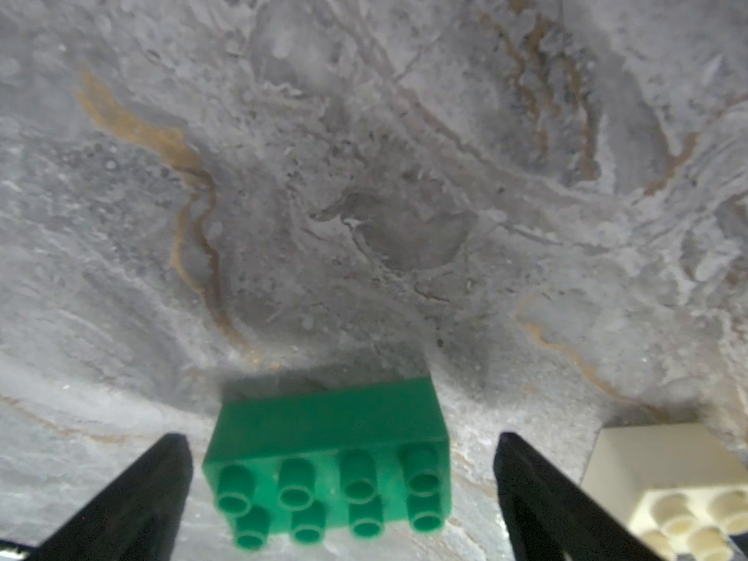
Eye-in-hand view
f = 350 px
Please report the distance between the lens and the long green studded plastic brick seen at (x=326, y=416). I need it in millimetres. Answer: roughly 97mm
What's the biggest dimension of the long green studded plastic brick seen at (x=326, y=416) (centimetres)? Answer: roughly 6.4cm
